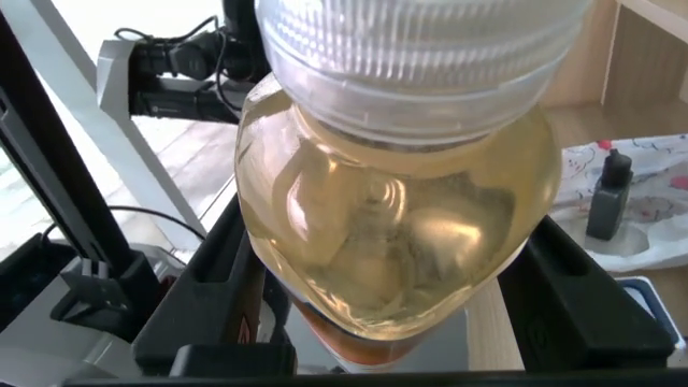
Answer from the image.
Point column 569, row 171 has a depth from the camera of 58.4 centimeters.
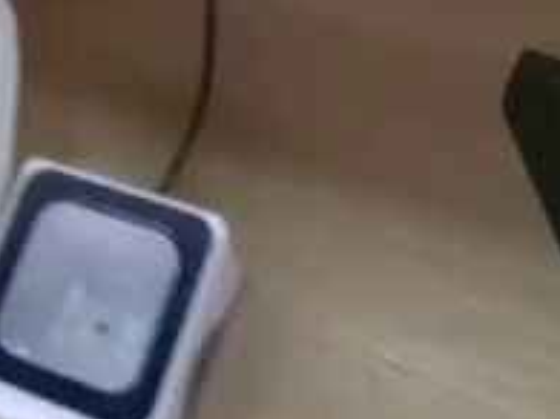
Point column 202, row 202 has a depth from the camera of 45.2 centimeters.
